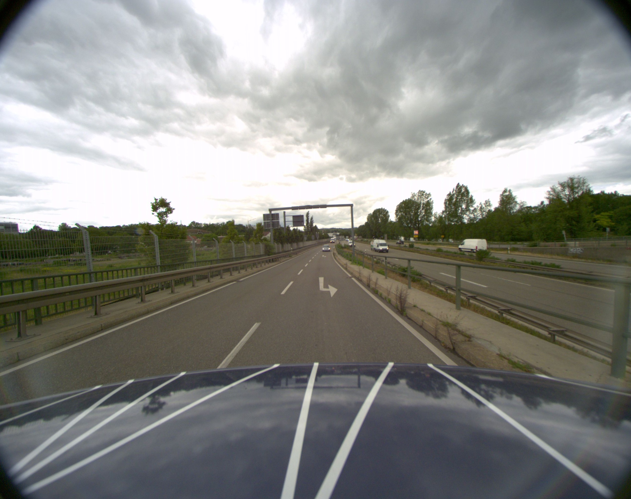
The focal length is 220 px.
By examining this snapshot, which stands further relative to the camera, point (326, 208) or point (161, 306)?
point (326, 208)

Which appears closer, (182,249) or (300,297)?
(300,297)

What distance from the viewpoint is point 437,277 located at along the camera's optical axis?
19792 mm

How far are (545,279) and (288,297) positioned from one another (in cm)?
2211

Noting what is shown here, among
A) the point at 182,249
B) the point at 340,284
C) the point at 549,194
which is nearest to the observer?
the point at 340,284

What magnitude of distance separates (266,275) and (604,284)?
22900mm

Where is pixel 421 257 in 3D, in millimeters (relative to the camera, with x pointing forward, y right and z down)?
(34879, 16475, 936)

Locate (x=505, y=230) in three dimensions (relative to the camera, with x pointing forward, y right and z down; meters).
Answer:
(56.70, 48.21, -5.42)

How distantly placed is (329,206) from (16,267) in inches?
1073

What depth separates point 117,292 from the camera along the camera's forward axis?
5711mm

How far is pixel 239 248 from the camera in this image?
18.8 meters

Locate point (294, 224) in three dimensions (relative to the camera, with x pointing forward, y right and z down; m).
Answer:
(46.99, -4.61, -5.88)

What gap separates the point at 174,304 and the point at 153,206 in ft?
20.2

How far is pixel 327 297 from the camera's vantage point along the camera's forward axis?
7584mm

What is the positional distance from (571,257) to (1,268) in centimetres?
4752

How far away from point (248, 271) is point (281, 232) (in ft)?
61.3

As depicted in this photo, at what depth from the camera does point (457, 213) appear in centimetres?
7025

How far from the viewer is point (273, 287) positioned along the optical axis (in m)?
10.2

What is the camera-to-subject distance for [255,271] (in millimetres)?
16805

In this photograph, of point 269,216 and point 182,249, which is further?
point 269,216

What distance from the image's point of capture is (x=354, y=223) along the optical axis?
2987cm

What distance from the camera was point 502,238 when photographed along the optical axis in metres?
61.0

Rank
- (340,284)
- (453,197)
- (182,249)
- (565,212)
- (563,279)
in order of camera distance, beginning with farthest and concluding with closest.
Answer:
1. (453,197)
2. (565,212)
3. (563,279)
4. (182,249)
5. (340,284)
